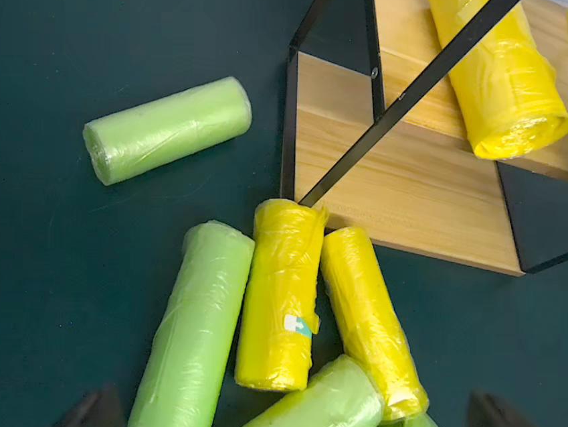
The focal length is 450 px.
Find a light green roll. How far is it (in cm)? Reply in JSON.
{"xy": [178, 394], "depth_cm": 28.6}
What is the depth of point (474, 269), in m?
0.481
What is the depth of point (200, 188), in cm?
40.0
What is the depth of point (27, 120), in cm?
36.8
